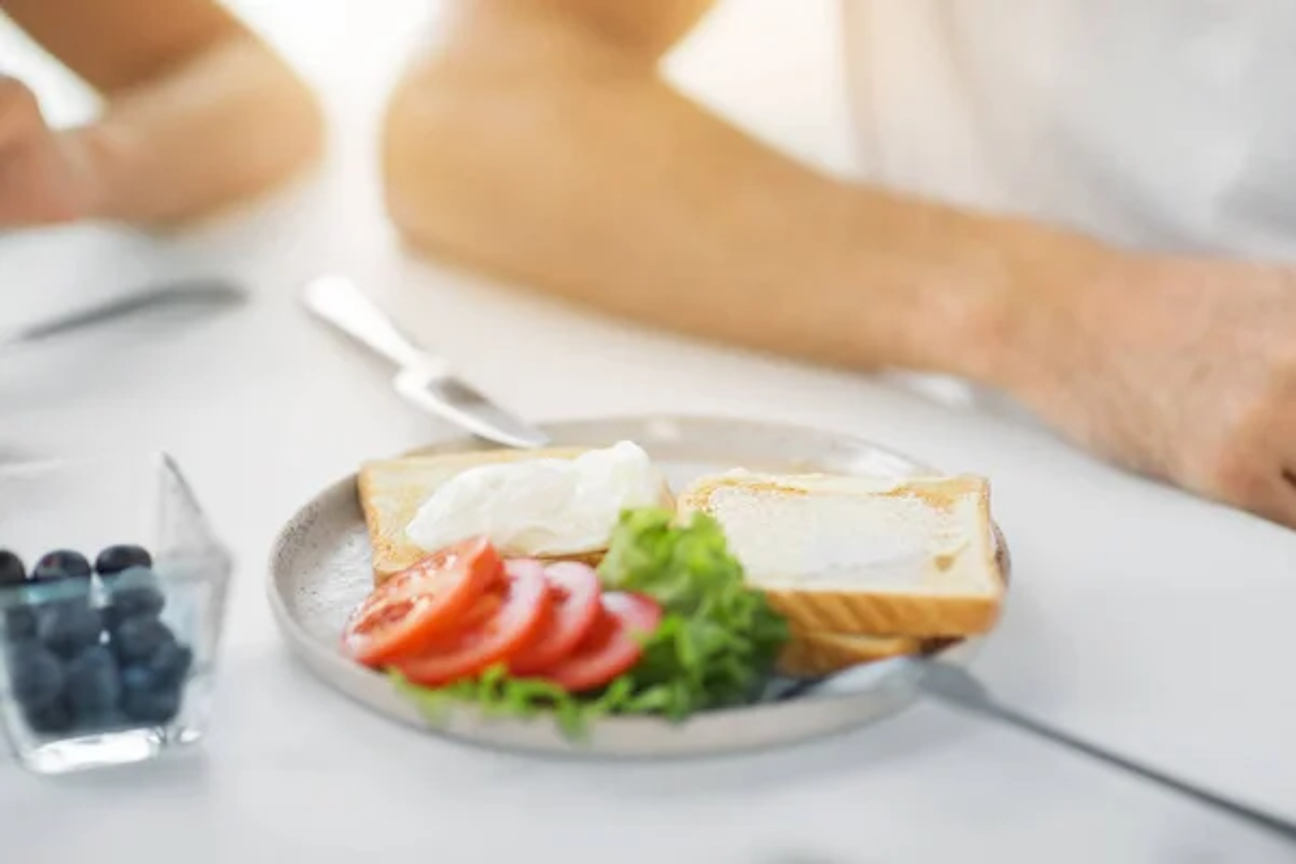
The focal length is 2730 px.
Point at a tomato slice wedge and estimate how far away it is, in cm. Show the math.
Pixel: (420, 603)
Opposite edges: (348, 653), (495, 551)
Span in pixels = √((495 - 348)² + (653 - 551)²) = 179 px
True span ≈ 5.5 cm
Depth = focal length × true span / span in pixels = 2730 × 5.5 / 179 = 83.9 cm
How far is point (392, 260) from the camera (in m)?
1.328
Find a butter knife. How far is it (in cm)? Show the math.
Pixel: (415, 366)
Opposite edges: (309, 281), (541, 446)
Span in pixels = √((541 - 309)² + (446 - 281)²) = 285 px
True span ≈ 11.4 cm
Depth = focal length × true span / span in pixels = 2730 × 11.4 / 285 = 109.2 cm
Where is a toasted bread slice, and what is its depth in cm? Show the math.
Pixel: (860, 549)
Opposite edges: (679, 506), (1003, 584)
Span in pixels = √((1003 - 679)² + (584 - 506)²) = 333 px
True span ≈ 10.8 cm
Depth = focal length × true span / span in pixels = 2730 × 10.8 / 333 = 88.5 cm
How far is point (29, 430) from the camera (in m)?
1.084
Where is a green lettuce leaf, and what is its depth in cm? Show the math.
Pixel: (672, 659)
Opposite edges: (430, 720), (759, 595)
Span in pixels = √((759 - 430)² + (720 - 595)²) = 352 px
True span ≈ 10.6 cm
Depth = focal length × true span / span in pixels = 2730 × 10.6 / 352 = 82.2 cm
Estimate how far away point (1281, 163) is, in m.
1.196
